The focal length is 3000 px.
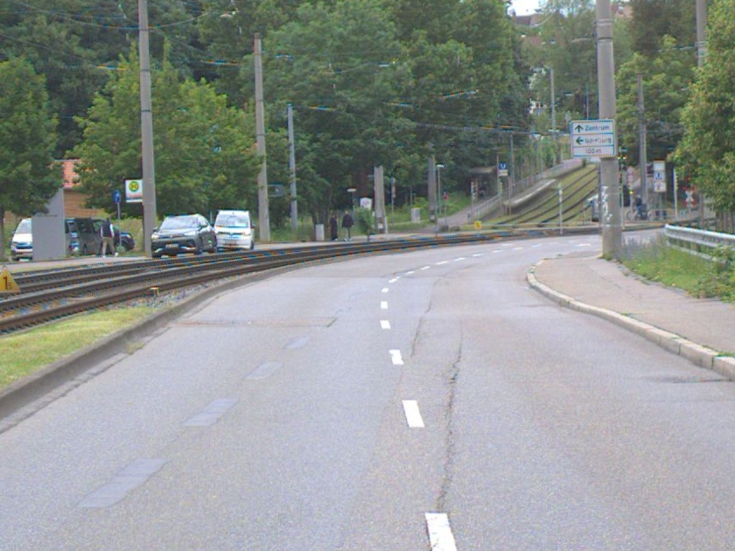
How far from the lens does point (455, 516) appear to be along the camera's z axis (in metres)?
14.8

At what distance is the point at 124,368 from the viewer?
28742 mm

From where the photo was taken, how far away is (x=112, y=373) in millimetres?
27627

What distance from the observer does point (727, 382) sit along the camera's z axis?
2598 centimetres

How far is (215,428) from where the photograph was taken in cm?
2055

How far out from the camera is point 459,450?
1879 cm

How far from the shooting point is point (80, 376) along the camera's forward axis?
25.9 meters
